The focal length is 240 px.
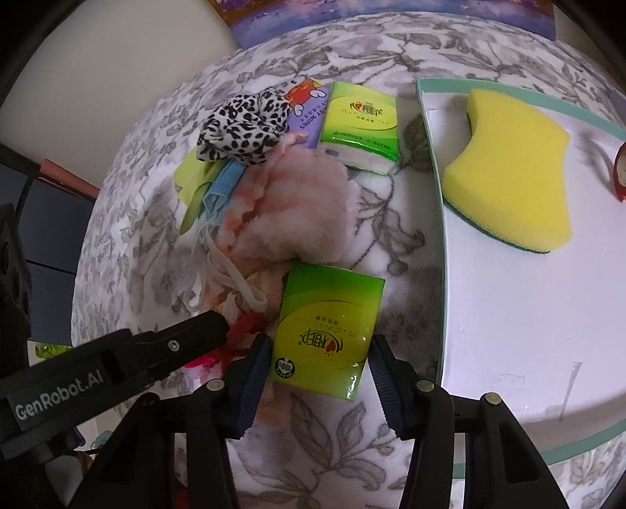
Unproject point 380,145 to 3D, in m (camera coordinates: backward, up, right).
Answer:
(-0.120, 0.075, 0.037)

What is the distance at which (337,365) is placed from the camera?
10.7 centimetres

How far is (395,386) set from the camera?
75 millimetres

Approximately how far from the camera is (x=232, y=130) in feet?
0.335

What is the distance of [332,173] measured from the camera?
123 mm

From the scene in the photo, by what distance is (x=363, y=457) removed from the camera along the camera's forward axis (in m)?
0.111

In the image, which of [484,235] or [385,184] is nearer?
[484,235]

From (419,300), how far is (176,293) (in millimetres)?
199

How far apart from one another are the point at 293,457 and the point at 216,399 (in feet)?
0.334

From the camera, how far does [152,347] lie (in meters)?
0.072

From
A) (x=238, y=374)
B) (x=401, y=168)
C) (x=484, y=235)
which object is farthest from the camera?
(x=401, y=168)

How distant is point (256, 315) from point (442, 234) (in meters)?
0.100

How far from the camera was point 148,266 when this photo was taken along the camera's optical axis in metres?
0.224

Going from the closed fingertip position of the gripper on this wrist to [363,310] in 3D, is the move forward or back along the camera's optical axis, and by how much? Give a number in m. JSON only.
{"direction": "back", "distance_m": 0.020}

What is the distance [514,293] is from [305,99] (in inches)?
7.63

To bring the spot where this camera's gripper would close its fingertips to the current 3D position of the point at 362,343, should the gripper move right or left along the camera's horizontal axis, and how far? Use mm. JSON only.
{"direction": "right", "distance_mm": 20}

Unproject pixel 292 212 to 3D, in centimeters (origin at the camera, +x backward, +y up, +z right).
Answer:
(-10.8, 2.9, -1.1)

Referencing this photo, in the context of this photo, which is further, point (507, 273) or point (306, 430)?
point (306, 430)

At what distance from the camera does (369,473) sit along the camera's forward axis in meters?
0.107

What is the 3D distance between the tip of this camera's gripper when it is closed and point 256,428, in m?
0.083

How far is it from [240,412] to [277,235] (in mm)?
76

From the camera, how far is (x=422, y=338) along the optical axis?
116 millimetres

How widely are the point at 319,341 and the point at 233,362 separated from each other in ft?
0.133

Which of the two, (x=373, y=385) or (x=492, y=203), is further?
(x=373, y=385)

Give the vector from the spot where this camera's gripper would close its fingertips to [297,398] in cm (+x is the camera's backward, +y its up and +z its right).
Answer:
(-0.5, -3.9, -1.3)

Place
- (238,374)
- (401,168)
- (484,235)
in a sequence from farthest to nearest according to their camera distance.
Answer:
(401,168) > (484,235) > (238,374)

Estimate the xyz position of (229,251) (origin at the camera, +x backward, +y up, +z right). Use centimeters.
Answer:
(-13.2, 1.4, -5.1)
